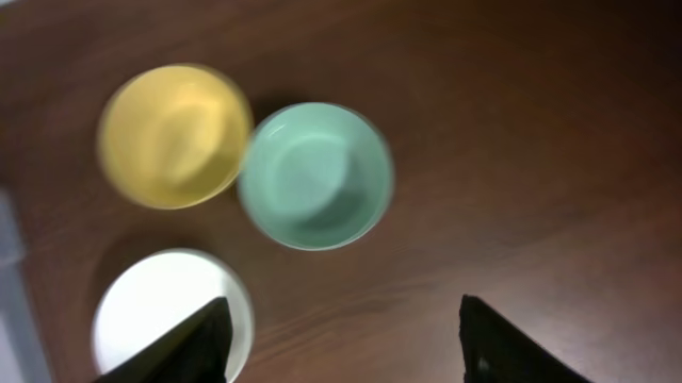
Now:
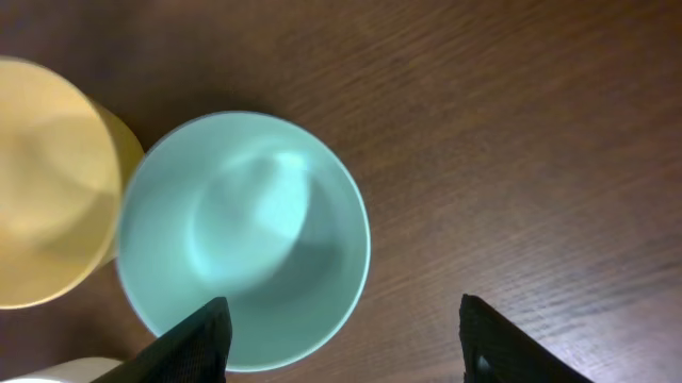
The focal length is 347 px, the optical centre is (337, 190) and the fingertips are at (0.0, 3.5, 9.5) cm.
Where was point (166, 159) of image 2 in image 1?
[275, 126]
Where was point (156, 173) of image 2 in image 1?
[268, 135]
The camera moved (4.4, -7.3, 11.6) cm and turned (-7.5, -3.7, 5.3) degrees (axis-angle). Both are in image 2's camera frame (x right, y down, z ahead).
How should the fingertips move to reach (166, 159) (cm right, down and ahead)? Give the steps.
Same point in image 1: (275, 126)
Lens distortion: small
Without the rotation = (275, 126) rotated by (7.5, 3.7, -5.3) degrees = (288, 84)
Shift in x = 288 - 166 = 122 px
Pixels from centre = 288 - 337 = -49 px
Depth = (focal length * move right - pixels from centre * move ahead) / shift = (347 * 4.4 - (-49) * 11.6) / 122 = (1526.8 - (-568.4)) / 122 = 2095.2 / 122 = 17.2 cm
Right of the camera = (x - centre x) * depth / focal length = (166 - 337) * 17.2 / 347 = -8.5 cm
Down from the camera = (y - centre y) * depth / focal length = (159 - 190) * 17.2 / 347 = -1.5 cm
Offset = (right, down, depth) - fingertips = (-8.5, -1.5, 17.2) - (0.0, 3.5, 9.5) = (-8.5, -5.0, 7.7) cm
Between the fingers? no
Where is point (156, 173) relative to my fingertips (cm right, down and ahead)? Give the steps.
Same point in image 1: (268, 135)
Lens distortion: small
Without the rotation = (268, 135) rotated by (7.5, 3.7, -5.3) degrees = (282, 94)
Shift in x = 282 - 156 = 126 px
Pixels from centre = 282 - 337 = -55 px
Depth = (focal length * move right - pixels from centre * move ahead) / shift = (347 * 4.4 - (-55) * 11.6) / 126 = (1526.8 - (-638)) / 126 = 2164.8 / 126 = 17.2 cm
Right of the camera = (x - centre x) * depth / focal length = (156 - 337) * 17.2 / 347 = -9.0 cm
Down from the camera = (y - centre y) * depth / focal length = (173 - 190) * 17.2 / 347 = -0.8 cm
Offset = (right, down, depth) - fingertips = (-9.0, -0.8, 17.2) - (0.0, 3.5, 9.5) = (-9.0, -4.3, 7.7) cm
Between the fingers? no
